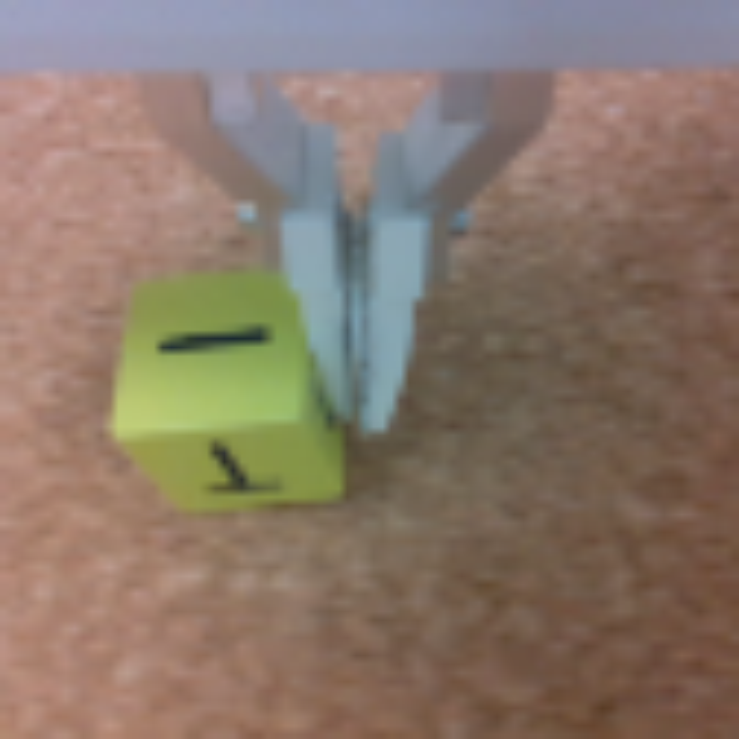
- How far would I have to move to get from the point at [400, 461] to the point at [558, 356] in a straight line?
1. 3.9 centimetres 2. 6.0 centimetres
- 1
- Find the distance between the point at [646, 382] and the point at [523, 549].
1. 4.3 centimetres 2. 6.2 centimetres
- 1
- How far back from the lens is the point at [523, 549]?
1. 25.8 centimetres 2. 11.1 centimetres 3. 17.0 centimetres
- 3
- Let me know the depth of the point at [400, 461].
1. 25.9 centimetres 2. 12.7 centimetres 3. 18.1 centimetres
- 3
